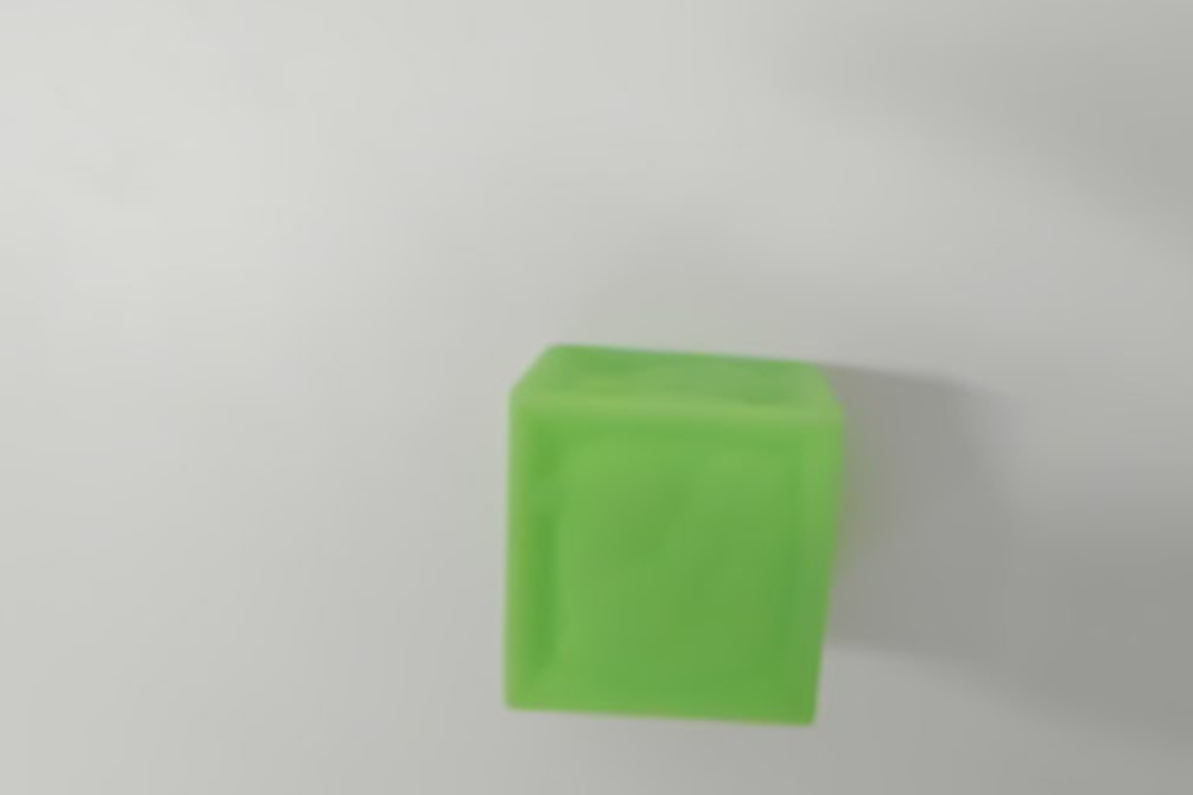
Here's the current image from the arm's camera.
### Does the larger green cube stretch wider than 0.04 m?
Yes

